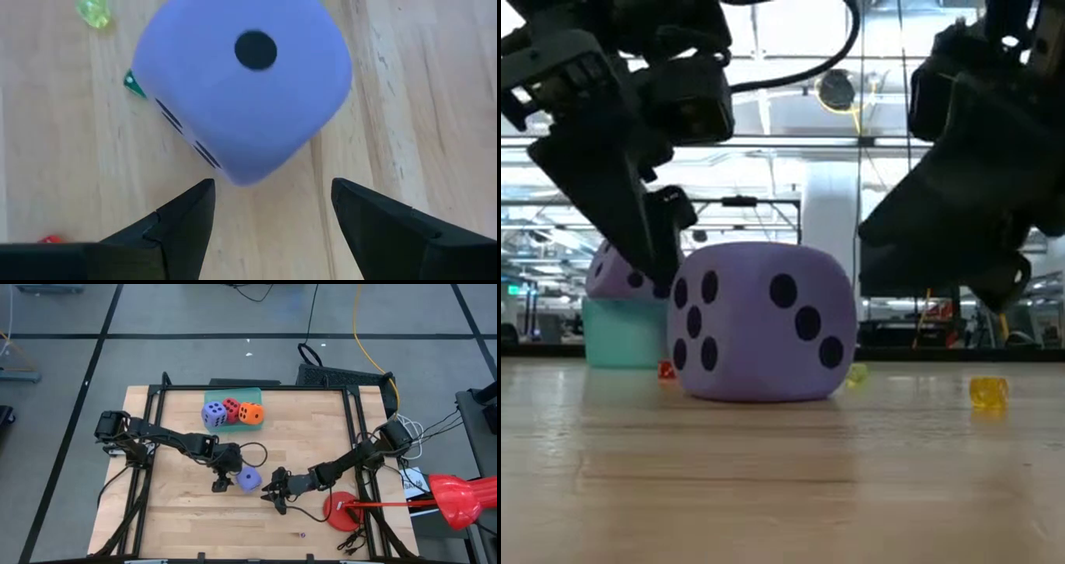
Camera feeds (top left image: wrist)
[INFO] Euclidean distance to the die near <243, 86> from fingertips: 5 cm
